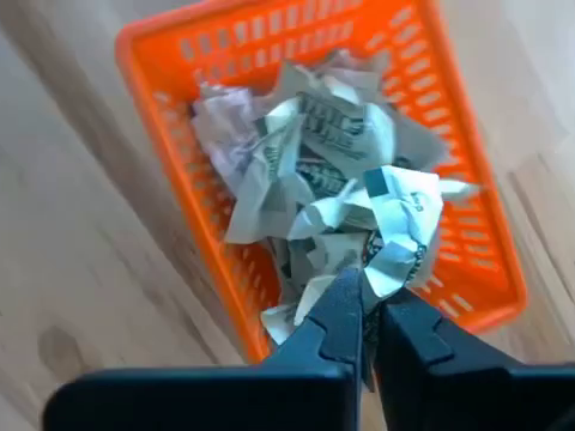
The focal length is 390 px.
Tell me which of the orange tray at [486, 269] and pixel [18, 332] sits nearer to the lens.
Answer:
The orange tray at [486, 269] is closer.
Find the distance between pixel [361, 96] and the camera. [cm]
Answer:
Somewhere near 16.1 cm.
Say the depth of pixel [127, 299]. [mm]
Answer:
Approximately 199 mm.
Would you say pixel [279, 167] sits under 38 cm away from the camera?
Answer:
yes
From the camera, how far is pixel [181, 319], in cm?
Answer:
20.1 cm from the camera.
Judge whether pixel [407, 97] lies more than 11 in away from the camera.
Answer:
no
